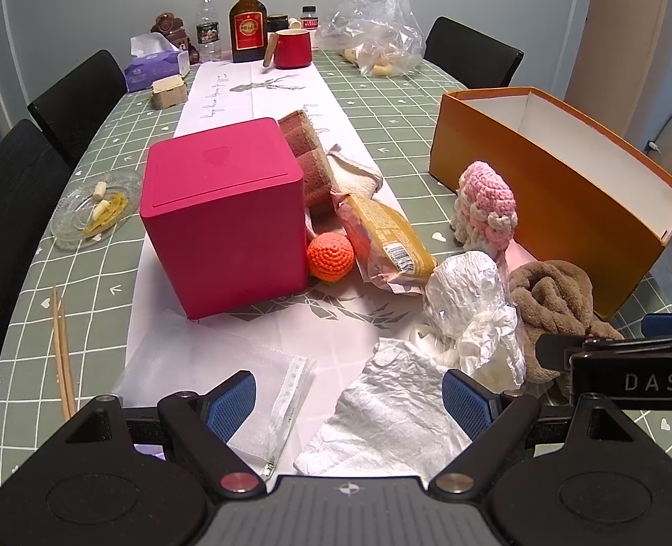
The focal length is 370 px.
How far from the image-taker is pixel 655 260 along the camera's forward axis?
0.23m

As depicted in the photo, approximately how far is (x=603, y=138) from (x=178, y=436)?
0.57 m

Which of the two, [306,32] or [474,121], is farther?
[306,32]

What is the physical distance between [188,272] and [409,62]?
708mm

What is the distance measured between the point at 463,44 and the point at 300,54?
42.5cm

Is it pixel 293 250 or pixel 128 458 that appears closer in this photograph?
pixel 128 458

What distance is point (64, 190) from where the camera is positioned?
0.46 m

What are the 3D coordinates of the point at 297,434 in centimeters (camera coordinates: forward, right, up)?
(24.5, -2.8, -11.6)

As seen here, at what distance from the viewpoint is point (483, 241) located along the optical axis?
334mm

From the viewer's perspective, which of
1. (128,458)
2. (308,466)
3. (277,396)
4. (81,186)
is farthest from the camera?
(81,186)

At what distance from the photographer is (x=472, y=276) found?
0.26m

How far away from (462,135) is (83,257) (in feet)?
1.53

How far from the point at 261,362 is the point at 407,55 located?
28.04 inches

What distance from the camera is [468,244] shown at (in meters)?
0.35

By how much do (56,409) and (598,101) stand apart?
10.087ft

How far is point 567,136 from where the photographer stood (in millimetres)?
446

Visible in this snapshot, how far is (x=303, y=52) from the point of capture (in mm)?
758

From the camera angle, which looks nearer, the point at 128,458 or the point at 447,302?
the point at 128,458

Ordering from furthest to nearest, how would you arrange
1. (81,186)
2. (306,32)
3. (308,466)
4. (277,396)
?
(306,32)
(81,186)
(277,396)
(308,466)

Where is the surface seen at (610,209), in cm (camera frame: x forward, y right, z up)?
(26.3, 24.9, 6.1)

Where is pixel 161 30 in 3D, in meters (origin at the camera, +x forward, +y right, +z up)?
(0.756, -0.478, 0.665)

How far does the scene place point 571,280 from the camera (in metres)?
0.29

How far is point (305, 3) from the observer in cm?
87.9
